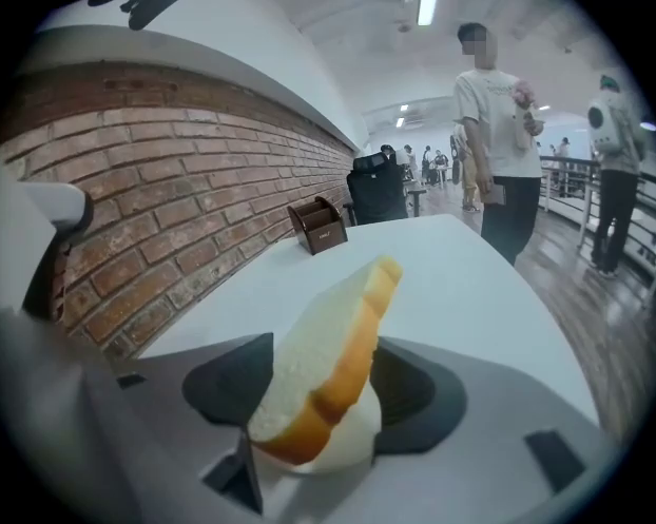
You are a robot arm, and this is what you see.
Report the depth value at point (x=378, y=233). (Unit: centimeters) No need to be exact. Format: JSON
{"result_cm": 39}
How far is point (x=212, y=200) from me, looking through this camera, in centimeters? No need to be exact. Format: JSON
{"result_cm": 36}
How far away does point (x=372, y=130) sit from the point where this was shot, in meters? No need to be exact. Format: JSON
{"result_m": 3.41}
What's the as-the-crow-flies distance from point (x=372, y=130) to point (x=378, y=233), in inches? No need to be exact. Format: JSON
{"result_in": 183}
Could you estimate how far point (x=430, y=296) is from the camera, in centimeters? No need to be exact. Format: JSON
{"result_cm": 17}
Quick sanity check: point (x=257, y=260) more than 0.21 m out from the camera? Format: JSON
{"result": true}
